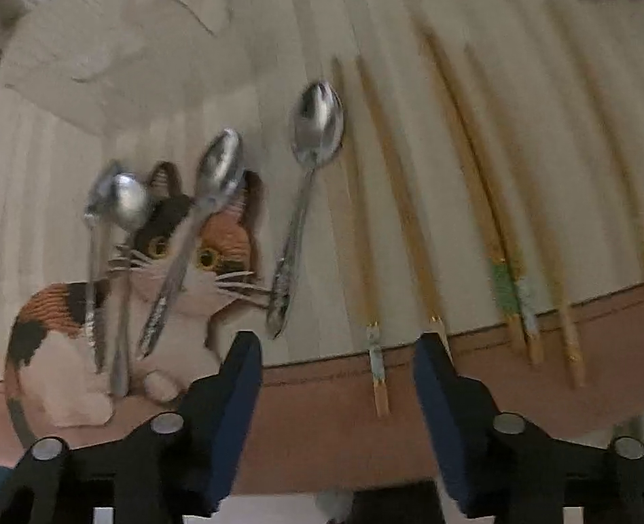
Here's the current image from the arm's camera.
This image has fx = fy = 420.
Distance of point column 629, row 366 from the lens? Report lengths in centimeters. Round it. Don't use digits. twenty centimetres
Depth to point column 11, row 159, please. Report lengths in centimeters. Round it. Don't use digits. thirty-four centimetres
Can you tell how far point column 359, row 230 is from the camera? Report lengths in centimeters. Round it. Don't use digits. twenty-five centimetres
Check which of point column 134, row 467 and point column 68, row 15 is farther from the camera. point column 68, row 15
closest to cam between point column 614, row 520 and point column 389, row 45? point column 614, row 520
